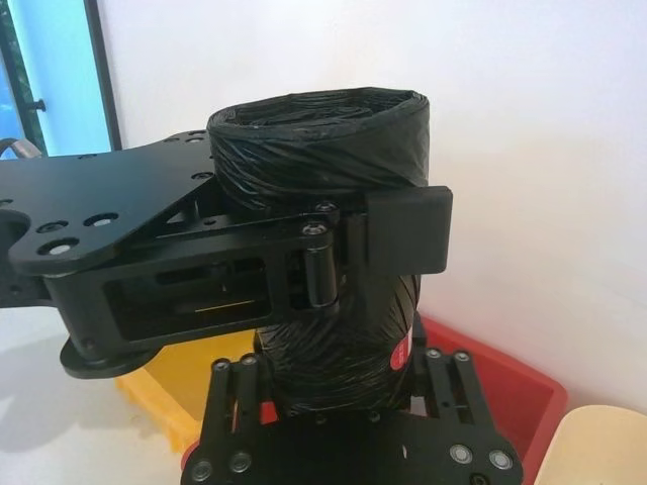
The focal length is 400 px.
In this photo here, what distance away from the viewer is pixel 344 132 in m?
0.082

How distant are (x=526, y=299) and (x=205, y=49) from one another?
47.2 centimetres

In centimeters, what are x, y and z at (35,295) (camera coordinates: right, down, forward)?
(-6.4, 1.2, 8.7)

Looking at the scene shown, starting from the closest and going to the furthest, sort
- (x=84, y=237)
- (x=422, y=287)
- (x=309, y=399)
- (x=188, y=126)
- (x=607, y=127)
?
(x=84, y=237)
(x=309, y=399)
(x=607, y=127)
(x=422, y=287)
(x=188, y=126)

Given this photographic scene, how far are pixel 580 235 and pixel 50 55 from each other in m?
1.229

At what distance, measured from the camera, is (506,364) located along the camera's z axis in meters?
0.337

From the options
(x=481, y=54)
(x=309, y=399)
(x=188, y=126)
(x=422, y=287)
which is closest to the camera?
(x=309, y=399)

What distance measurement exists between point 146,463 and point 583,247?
1.241ft

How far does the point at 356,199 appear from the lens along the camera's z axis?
0.090 meters

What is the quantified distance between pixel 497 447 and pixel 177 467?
0.971 feet

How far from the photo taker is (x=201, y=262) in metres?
0.073

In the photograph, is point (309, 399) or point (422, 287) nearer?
point (309, 399)

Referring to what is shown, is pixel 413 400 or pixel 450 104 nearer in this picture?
pixel 413 400

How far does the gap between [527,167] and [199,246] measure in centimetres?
29.0

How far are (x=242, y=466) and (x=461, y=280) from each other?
0.304m

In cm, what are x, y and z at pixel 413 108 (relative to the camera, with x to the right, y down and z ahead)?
(2.0, -3.0, 9.0)

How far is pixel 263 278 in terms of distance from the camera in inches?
3.17

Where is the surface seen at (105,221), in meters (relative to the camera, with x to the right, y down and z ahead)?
(-0.042, -0.004, 0.076)

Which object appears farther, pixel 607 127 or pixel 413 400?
pixel 607 127

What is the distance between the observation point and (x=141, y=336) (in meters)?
0.074

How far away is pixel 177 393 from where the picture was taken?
378 mm

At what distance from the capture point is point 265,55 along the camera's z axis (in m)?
0.440

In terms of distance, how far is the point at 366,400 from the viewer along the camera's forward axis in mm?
123
